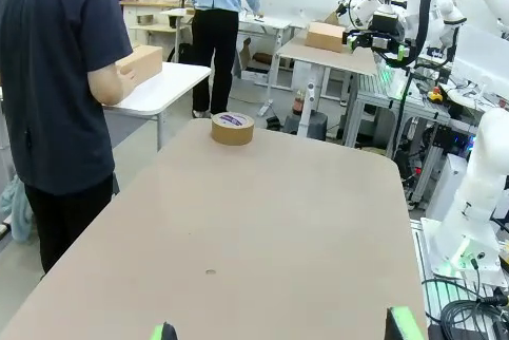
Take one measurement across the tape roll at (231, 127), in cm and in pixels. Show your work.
Real span ~ 11.1 cm
Edges: (212, 128), (253, 128)
Span in the image = 253 - 212 = 41 px
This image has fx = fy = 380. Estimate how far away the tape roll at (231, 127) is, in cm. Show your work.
Distance from the camera = focal length * real span / span in the image = 380 * 11.1 / 41 = 102.9 cm
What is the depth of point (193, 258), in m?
0.657
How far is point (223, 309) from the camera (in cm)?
57.1
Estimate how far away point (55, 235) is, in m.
1.177
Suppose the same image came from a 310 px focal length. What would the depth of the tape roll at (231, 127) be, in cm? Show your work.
Distance from the camera = focal length * real span / span in the image = 310 * 11.1 / 41 = 83.9 cm
